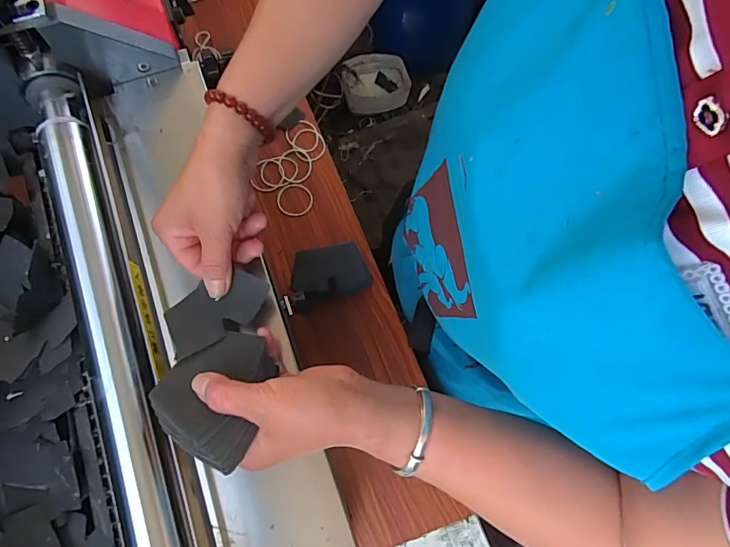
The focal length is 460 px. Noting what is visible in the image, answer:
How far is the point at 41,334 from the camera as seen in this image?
382mm

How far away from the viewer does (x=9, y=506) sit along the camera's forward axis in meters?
0.384

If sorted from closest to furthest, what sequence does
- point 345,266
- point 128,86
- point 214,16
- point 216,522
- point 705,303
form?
1. point 705,303
2. point 216,522
3. point 128,86
4. point 345,266
5. point 214,16

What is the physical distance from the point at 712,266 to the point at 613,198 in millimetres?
40

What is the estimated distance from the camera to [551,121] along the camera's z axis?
0.677 ft

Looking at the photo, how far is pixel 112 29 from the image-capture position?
1.267 feet

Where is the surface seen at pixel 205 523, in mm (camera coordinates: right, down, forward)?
(-121, 189, 335)

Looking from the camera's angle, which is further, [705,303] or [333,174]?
[333,174]

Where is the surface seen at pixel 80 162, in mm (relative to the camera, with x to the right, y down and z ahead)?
(-242, -94, 368)

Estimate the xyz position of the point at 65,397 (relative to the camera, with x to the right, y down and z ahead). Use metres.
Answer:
(-0.272, 0.113, 0.392)

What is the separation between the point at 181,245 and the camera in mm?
333

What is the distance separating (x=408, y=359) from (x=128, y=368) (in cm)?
32.3

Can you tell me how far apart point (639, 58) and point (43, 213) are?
0.503 meters

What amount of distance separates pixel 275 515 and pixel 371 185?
3.666 ft

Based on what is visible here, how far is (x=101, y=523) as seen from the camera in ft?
1.234

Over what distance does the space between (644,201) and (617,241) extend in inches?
0.67

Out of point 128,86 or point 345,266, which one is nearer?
point 128,86

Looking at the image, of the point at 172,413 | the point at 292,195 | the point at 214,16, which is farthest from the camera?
the point at 214,16

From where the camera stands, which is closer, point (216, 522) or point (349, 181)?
point (216, 522)

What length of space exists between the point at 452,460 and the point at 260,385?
13.4cm

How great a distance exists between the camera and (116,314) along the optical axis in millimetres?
346

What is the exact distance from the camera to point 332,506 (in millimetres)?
348

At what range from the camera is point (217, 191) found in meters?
0.312
